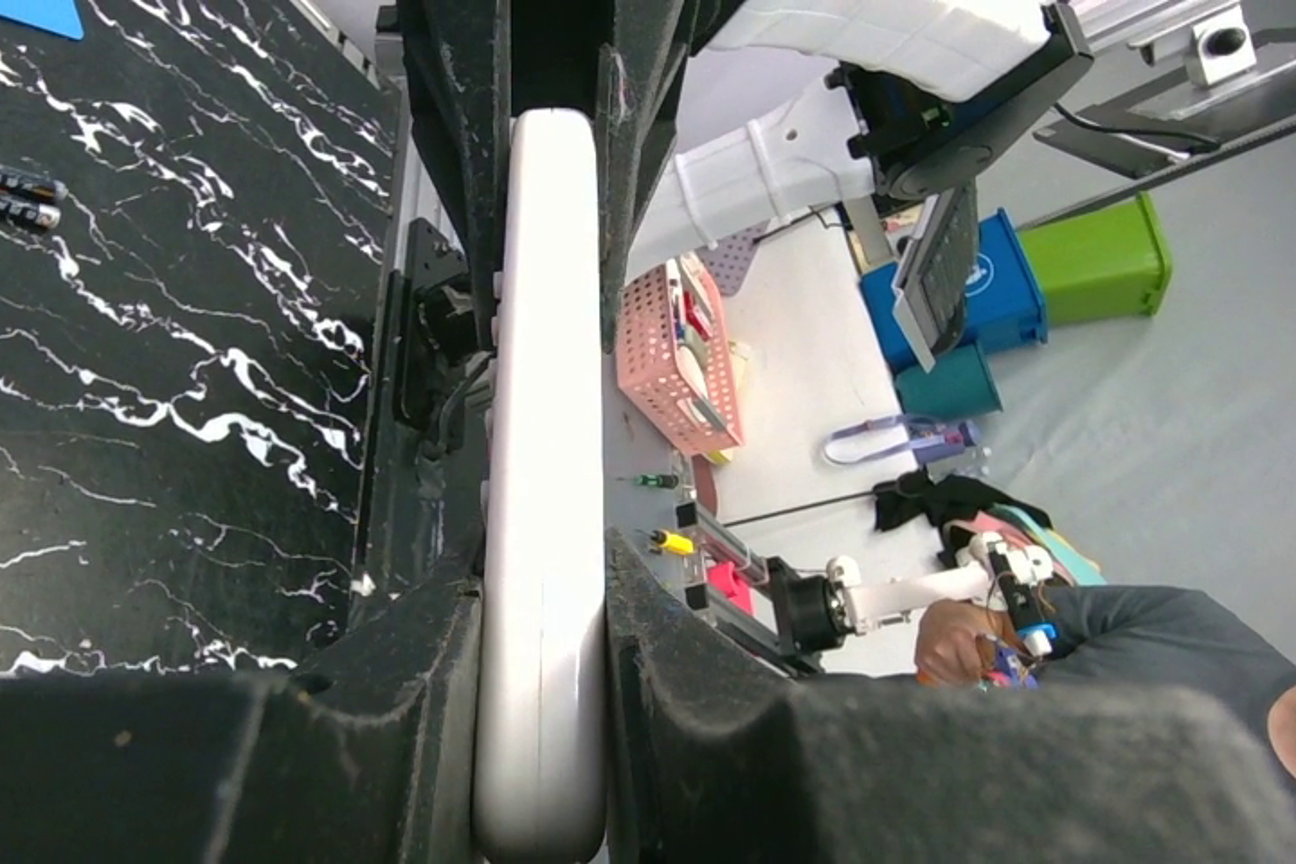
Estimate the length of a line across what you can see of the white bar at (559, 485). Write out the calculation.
Actual size ≈ 1.6 cm
Endpoints: (490, 485), (602, 485)
Size in the image = 602 − 490 = 112 px
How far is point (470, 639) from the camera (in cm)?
9.7
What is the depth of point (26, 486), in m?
0.324
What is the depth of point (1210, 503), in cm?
216.5
